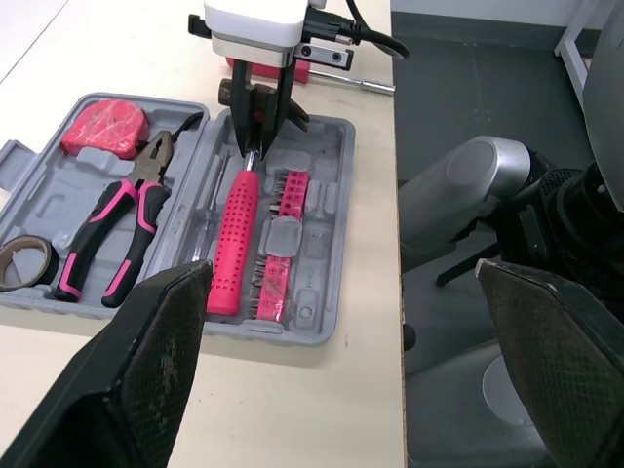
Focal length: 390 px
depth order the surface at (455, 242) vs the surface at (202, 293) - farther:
surface at (455, 242)
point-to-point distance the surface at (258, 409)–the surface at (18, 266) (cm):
19.0
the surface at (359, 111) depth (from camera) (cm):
36.2
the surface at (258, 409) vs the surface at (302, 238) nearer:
surface at (258, 409)
